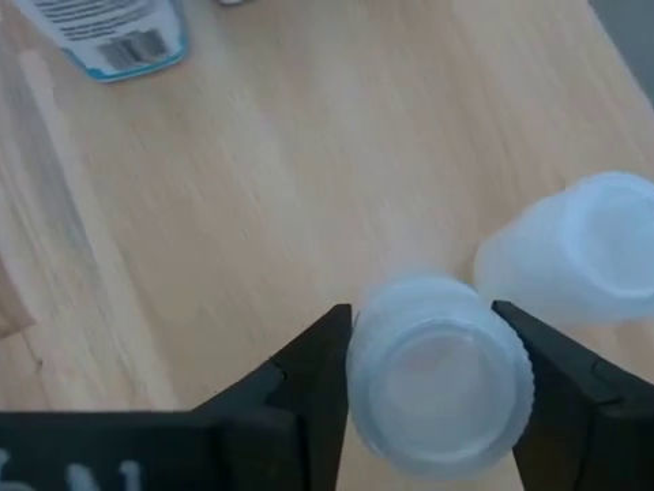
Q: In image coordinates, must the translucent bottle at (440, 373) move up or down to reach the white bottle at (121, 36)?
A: Up
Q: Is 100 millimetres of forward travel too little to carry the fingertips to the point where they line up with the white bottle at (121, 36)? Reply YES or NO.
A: NO
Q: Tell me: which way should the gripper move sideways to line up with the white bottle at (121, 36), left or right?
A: Left
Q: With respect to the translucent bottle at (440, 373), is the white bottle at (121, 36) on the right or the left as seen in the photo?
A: Left
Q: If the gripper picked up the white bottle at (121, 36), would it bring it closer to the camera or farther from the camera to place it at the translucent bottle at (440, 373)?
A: Closer
